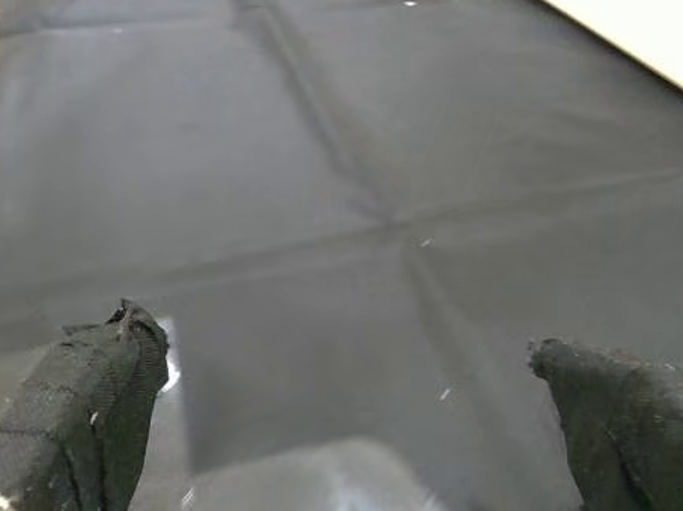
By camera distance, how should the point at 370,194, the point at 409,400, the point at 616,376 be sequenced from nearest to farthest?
the point at 616,376 < the point at 409,400 < the point at 370,194

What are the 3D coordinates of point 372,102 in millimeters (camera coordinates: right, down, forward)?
(13, -68, 275)

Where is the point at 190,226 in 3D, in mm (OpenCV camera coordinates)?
(-53, -10, 212)

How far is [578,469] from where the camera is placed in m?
0.091

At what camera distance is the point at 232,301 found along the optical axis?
18.8 centimetres

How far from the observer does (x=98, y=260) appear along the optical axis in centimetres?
19.8

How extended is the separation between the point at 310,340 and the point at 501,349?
0.181 ft

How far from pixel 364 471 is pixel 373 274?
0.070m

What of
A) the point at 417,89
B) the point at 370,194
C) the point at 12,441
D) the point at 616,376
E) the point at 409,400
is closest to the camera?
the point at 12,441

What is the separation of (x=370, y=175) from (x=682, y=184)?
0.381ft

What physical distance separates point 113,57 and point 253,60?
6.9cm

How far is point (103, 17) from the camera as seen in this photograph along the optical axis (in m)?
0.334

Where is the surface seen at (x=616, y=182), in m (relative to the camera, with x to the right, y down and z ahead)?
(0.103, -0.027, 0.233)

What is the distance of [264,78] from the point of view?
28.8 centimetres

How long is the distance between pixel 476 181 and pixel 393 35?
130 millimetres

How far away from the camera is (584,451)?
89mm

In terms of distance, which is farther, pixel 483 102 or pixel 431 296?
pixel 483 102

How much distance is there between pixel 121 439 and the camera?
0.255 feet

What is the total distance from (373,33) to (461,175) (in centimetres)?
12.9

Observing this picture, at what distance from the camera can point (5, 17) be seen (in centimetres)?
33.6

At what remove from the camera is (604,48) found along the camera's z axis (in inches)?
12.31

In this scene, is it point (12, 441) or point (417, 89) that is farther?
point (417, 89)

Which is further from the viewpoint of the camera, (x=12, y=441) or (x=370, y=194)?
(x=370, y=194)
